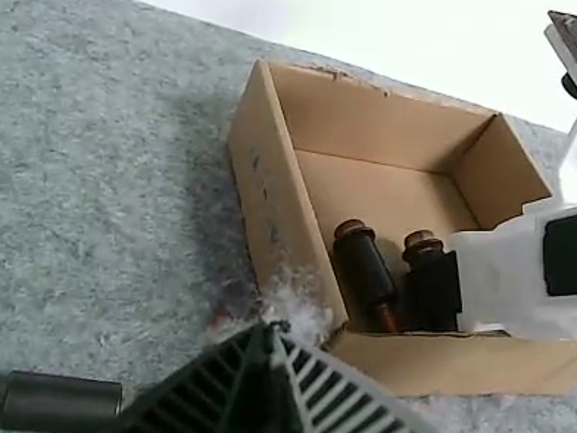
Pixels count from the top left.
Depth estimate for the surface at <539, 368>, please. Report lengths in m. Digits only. 0.285
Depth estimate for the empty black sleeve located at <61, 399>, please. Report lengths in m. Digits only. 0.208
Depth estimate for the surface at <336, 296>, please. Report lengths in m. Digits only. 0.230
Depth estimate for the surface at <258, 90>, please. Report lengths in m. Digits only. 0.316
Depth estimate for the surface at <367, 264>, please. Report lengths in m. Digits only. 0.302
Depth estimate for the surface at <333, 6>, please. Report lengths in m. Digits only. 0.432
